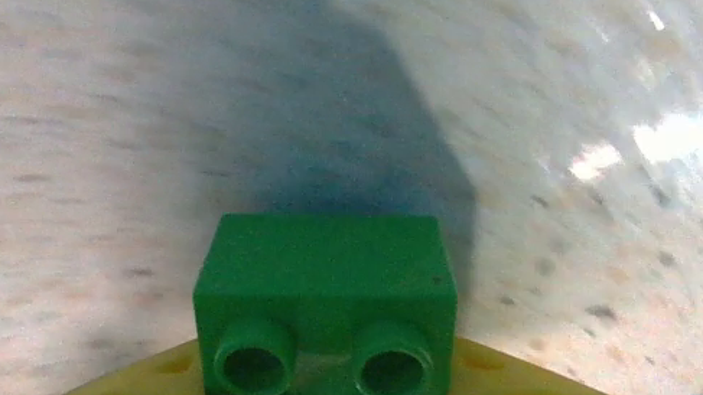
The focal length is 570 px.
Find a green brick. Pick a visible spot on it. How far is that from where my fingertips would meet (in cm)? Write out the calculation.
Where the fingertips would meet: pixel (329, 369), depth ≈ 9.3 cm
Green brick: pixel (326, 313), depth ≈ 6.7 cm
Forward = object depth - fingertip depth = 6.7 - 9.3 = -2.6 cm
Right of the fingertips ≈ -0.1 cm
Down from the fingertips ≈ -1.6 cm
Total distance = √(forward² + right² + down²) = √((-2.6)² + (-0.1)² + (-1.6)²) = 3.1 cm
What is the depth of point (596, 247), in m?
0.088
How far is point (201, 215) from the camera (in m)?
0.095
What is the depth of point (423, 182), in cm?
8.7
